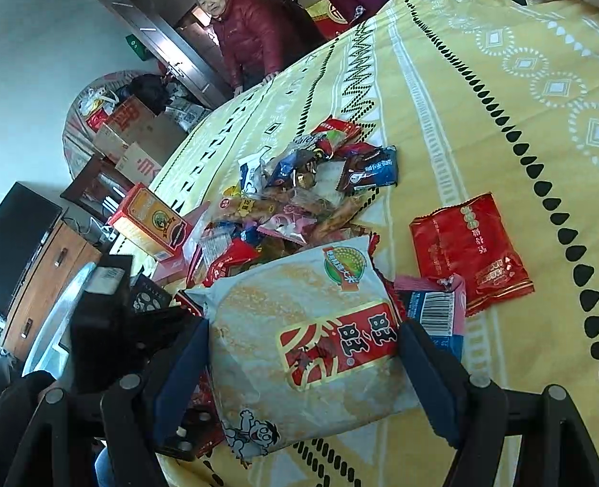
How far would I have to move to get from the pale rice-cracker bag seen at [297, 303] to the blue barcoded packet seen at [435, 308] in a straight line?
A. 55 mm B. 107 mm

B.

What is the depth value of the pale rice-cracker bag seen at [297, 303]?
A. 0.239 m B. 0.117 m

B.

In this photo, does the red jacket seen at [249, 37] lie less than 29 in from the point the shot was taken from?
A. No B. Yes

A.

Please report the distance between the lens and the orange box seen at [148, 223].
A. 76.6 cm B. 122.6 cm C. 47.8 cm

C.

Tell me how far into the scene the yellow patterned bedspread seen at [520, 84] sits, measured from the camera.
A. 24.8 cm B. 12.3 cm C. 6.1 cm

A.

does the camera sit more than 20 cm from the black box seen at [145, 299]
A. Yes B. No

A.

